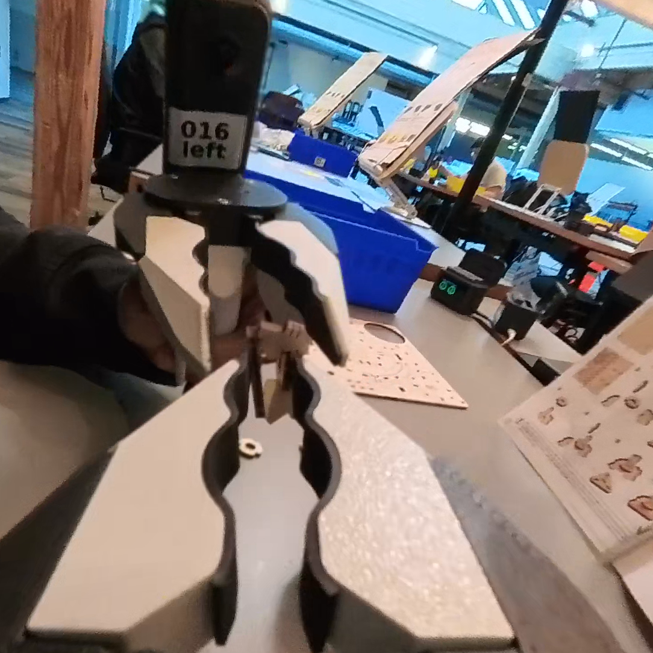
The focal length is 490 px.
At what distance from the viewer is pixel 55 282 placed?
12.17 inches

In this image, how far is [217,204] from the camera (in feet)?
0.776

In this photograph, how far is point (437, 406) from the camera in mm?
479

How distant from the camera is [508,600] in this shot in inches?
2.58

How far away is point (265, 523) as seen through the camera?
0.853ft

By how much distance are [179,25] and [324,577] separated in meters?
0.231

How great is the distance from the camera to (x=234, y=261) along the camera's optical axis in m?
0.254

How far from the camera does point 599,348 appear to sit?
1.539 feet

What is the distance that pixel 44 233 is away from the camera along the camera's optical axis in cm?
32.7

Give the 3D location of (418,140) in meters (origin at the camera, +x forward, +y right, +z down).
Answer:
(1.326, 0.215, -0.440)

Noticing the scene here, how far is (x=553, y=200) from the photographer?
2.984 metres

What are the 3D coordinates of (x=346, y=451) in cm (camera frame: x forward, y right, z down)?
(9.4, 0.3, 2.5)

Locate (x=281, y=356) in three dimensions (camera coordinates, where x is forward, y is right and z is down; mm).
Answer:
(145, -14, 10)
